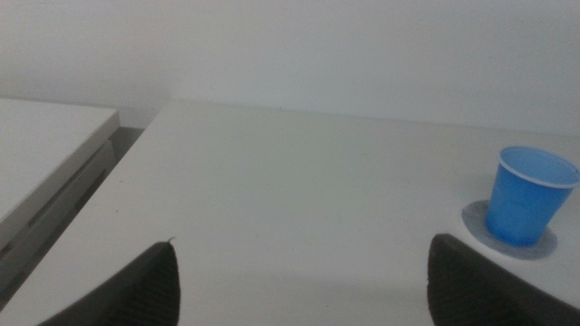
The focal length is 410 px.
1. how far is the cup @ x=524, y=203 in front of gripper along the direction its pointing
21.8 centimeters.
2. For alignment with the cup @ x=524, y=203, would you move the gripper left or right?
Right.
